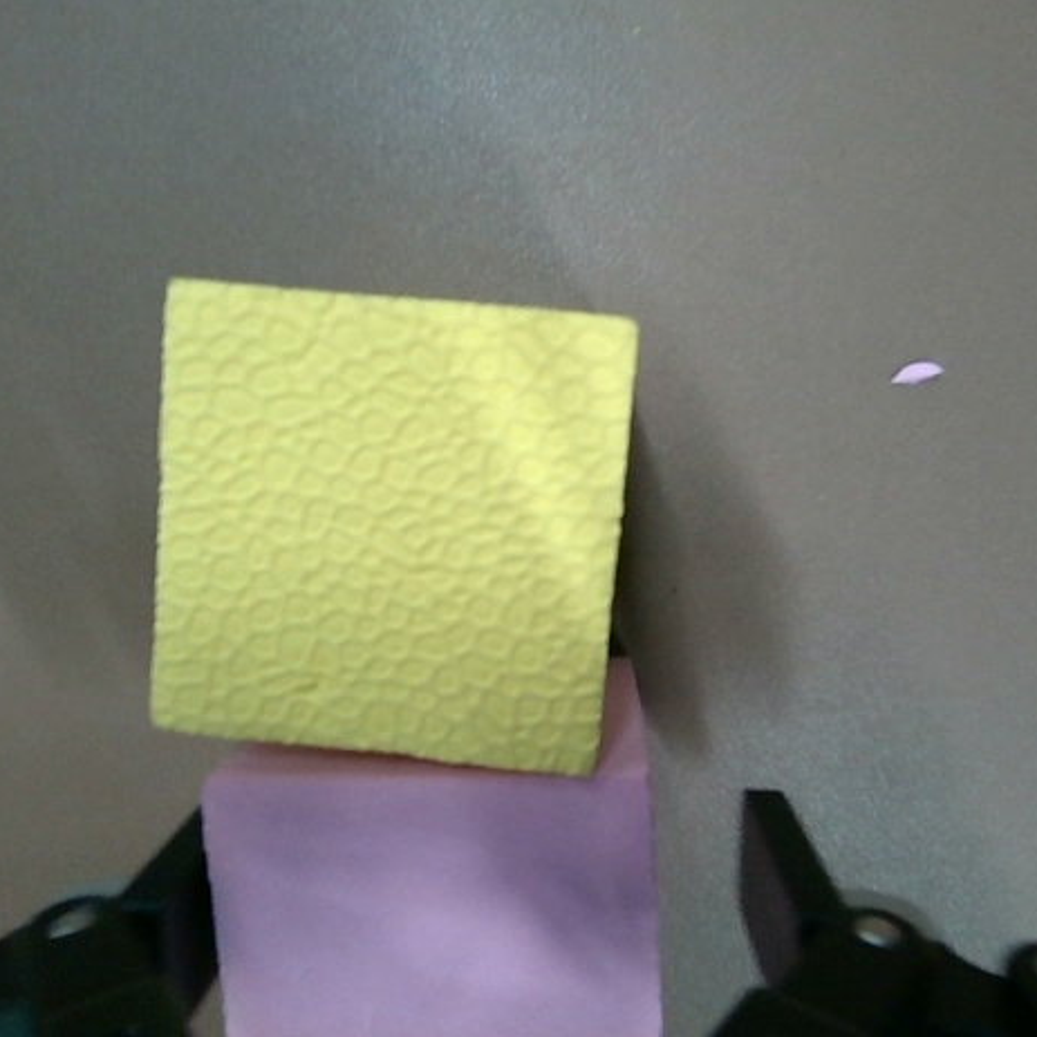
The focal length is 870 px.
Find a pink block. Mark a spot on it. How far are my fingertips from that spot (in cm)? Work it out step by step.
Where the fingertips would meet: pixel (503, 837), depth ≈ 16.4 cm
Pink block: pixel (431, 892), depth ≈ 12.0 cm
Forward = object depth - fingertip depth = 12.0 - 16.4 = -4.4 cm
Right of the fingertips ≈ -0.7 cm
Down from the fingertips ≈ -0.9 cm
Distance = sqrt(forward^2 + right^2 + down^2) = sqrt((-4.4)^2 + (-0.7)^2 + (-0.9)^2) = 4.5 cm
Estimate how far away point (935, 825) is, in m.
0.176
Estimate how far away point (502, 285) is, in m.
0.170
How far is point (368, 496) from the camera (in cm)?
11.2
